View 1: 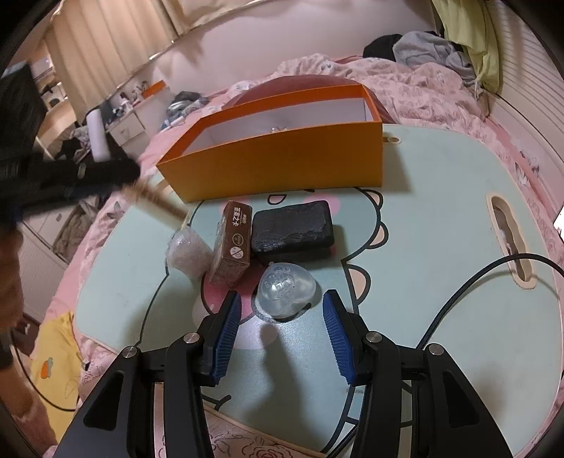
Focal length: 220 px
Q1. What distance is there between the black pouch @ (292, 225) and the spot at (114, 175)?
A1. The black pouch @ (292, 225) and the spot at (114, 175) are 4.7 inches apart.

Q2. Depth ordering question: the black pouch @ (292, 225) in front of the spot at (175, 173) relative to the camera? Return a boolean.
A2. True

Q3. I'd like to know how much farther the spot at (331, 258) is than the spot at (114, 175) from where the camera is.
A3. The spot at (331, 258) is farther from the camera than the spot at (114, 175) by 2.4 inches.

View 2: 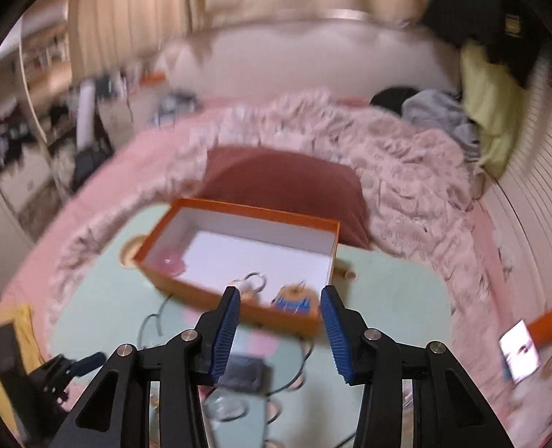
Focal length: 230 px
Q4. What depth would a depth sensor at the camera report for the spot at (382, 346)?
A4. From the viewpoint of this photo, the spot at (382, 346) is 2.5 inches away.

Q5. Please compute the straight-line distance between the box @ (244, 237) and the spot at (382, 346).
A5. The spot at (382, 346) lies at a distance from the box @ (244, 237) of about 11.3 inches.

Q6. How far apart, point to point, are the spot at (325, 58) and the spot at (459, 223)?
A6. In the real scene, the spot at (325, 58) and the spot at (459, 223) are separated by 41.9 inches, point to point.

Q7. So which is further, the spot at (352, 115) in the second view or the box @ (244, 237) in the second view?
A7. Between the spot at (352, 115) in the second view and the box @ (244, 237) in the second view, the more distant from the lens is the spot at (352, 115) in the second view.

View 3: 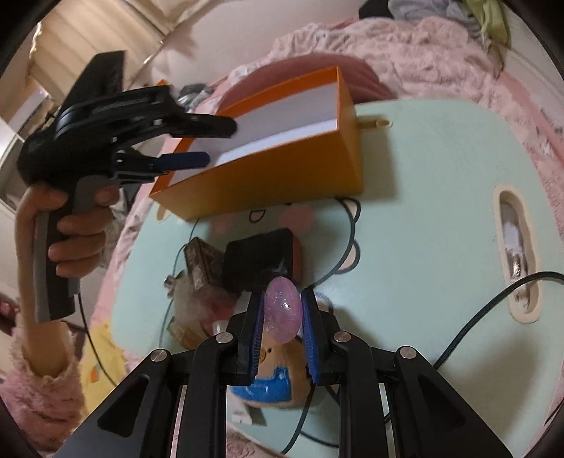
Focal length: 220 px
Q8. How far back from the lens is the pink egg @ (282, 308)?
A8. Judging by eye, the pink egg @ (282, 308) is 4.4 inches from the camera.

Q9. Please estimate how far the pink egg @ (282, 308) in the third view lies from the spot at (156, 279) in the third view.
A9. The real-world distance between the pink egg @ (282, 308) in the third view and the spot at (156, 279) in the third view is approximately 9.1 inches.

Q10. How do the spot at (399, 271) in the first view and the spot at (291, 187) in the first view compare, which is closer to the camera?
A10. Of the spot at (291, 187) in the first view and the spot at (399, 271) in the first view, the one nearer the lens is the spot at (399, 271) in the first view.

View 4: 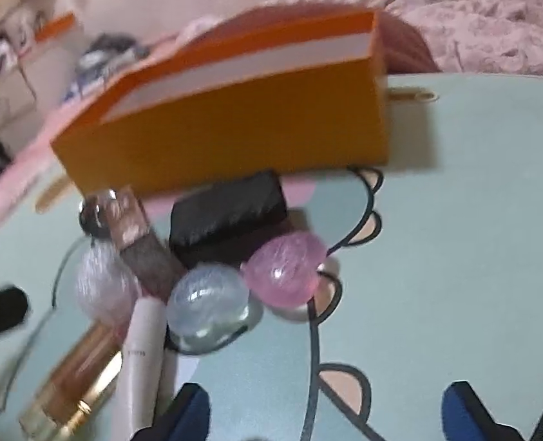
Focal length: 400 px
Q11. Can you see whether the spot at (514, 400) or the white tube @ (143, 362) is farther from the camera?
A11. In terms of distance to the camera, between the spot at (514, 400) and the white tube @ (143, 362) the larger belongs to the white tube @ (143, 362).

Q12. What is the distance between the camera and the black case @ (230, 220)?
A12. From the lens, the black case @ (230, 220) is about 7.1 inches away.

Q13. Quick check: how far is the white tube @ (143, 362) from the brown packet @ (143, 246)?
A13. The white tube @ (143, 362) and the brown packet @ (143, 246) sit about 2.1 inches from each other.

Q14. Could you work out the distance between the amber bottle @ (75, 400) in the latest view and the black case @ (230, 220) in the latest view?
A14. The distance from the amber bottle @ (75, 400) in the latest view to the black case @ (230, 220) in the latest view is 4.3 inches.

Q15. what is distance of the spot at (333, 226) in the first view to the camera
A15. The camera sees the spot at (333, 226) in the first view at a depth of 6.8 inches.

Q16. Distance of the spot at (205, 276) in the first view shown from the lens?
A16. Along the camera's viewing axis, the spot at (205, 276) in the first view shown is 7.0 inches out.

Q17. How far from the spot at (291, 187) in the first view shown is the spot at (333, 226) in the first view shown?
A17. The spot at (291, 187) in the first view shown lies at a distance from the spot at (333, 226) in the first view shown of about 2.5 inches.

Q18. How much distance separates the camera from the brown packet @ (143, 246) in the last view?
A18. The image puts the brown packet @ (143, 246) in the last view at a depth of 6.8 inches.

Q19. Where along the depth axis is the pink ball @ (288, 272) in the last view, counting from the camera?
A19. Judging by eye, the pink ball @ (288, 272) in the last view is 6.5 inches from the camera.

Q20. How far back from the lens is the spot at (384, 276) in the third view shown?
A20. The estimated depth of the spot at (384, 276) in the third view shown from the camera is 5.2 inches.

